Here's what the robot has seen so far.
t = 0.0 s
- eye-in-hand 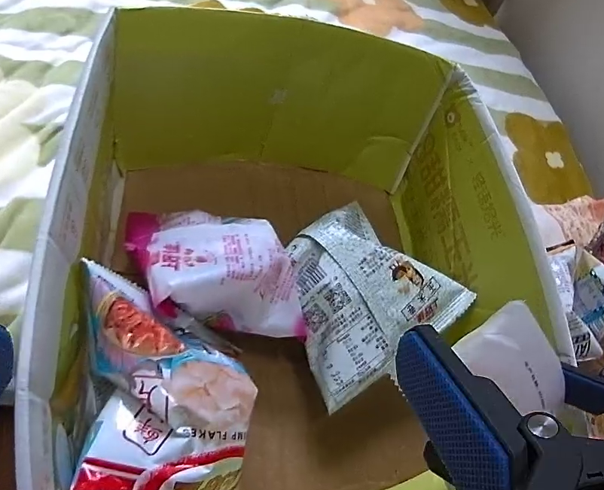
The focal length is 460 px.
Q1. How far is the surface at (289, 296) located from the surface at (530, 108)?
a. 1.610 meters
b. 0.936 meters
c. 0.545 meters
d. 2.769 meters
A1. b.

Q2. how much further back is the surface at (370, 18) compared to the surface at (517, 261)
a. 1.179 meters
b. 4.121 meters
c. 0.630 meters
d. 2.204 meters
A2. c.

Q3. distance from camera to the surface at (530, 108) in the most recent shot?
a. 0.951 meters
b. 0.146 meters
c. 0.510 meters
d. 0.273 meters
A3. a.

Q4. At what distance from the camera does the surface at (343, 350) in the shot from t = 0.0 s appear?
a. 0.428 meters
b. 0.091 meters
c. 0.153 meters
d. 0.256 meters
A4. d.

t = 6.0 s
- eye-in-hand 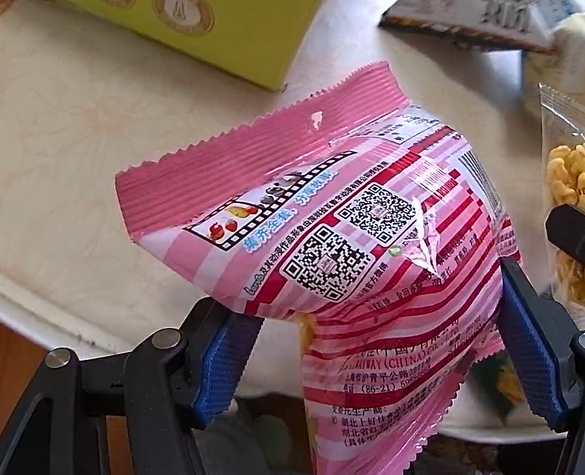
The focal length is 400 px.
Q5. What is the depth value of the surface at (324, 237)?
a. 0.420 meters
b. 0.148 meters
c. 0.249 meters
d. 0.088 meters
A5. d.

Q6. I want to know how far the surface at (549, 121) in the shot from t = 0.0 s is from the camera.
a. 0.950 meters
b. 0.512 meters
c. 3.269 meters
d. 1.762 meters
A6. a.

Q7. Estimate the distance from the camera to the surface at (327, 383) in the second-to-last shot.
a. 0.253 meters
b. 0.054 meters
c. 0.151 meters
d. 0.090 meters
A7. a.

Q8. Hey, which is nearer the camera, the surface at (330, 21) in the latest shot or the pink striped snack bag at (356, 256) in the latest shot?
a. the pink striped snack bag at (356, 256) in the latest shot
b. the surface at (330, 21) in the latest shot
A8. a.

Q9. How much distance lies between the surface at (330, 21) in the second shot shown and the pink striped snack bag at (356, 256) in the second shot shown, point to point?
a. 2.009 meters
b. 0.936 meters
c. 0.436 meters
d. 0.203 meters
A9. d.

